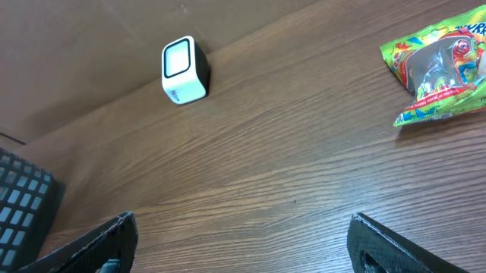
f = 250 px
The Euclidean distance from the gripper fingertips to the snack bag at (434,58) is 31.4 centimetres.
